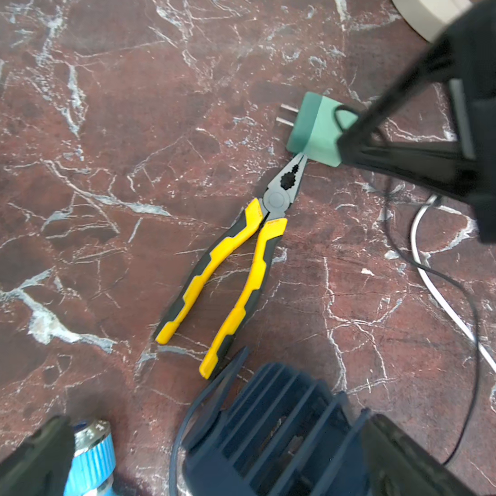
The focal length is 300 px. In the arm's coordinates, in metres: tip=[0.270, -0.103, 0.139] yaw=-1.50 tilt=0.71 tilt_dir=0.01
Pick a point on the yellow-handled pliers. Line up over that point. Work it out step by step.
Yellow-handled pliers: at (261, 217)
Going straight down, the gripper lands at: (208, 376)
Error right in the picture ≈ 0.040 m
Error up in the picture ≈ 0.106 m
Picture right, in the arm's axes = (cos(yaw), sin(yaw)) = (cos(-1.50), sin(-1.50)) = (0.071, -0.997)
Picture up, in the arm's axes = (-sin(yaw), cos(yaw)) = (0.997, 0.071)
Move = error right × picture right + error up × picture up = 0.040 × (0.071, -0.997) + 0.106 × (0.997, 0.071) = (0.109, -0.032) m
New position = tip + move = (0.270, -0.103) + (0.109, -0.032) = (0.379, -0.135) m
Distance to move = √(0.109² + (-0.032)²) = 0.114 m
Lined up before moving (within 0.02 m)? 0.114 ≥ 0.02, so no
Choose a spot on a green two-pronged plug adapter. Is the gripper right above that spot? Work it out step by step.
Green two-pronged plug adapter: at (315, 135)
Going straight down, the gripper lands at: (208, 376)
Error right in the picture ≈ 0.081 m
Error up in the picture ≈ 0.166 m
Picture right, in the arm's axes = (cos(yaw), sin(yaw)) = (cos(-1.50), sin(-1.50)) = (0.071, -0.997)
Picture up, in the arm's axes = (-sin(yaw), cos(yaw)) = (0.997, 0.071)
Move = error right × picture right + error up × picture up = 0.081 × (0.071, -0.997) + 0.166 × (0.997, 0.071) = (0.171, -0.069) m
New position = tip + move = (0.270, -0.103) + (0.171, -0.069) = (0.441, -0.172) m
Distance to move = √(0.171² + (-0.069)²) = 0.184 m
Lined up (within 0.02 m)? 0.184 ≥ 0.02, so no
